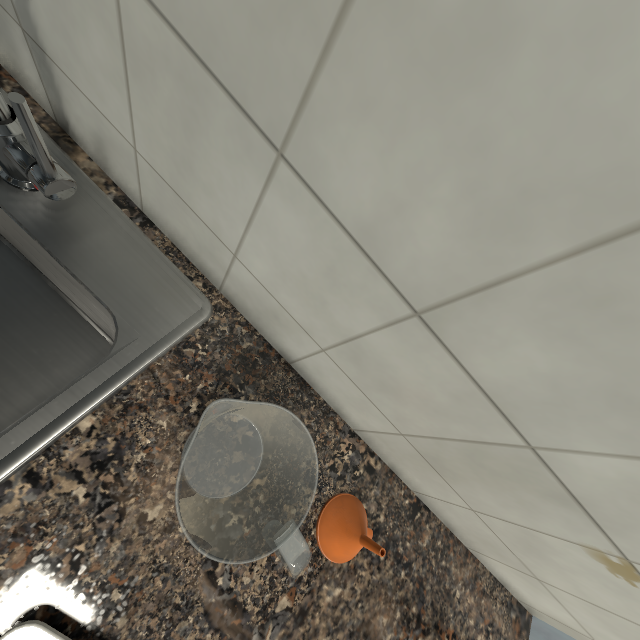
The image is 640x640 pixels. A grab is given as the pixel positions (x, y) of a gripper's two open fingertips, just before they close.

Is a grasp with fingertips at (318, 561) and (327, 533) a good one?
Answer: No

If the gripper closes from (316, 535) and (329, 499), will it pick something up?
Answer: No

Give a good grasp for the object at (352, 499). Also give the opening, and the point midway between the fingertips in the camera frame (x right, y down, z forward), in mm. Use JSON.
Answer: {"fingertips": [[358, 555], [368, 526]], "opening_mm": 32, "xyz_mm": [54, 274, 351]}

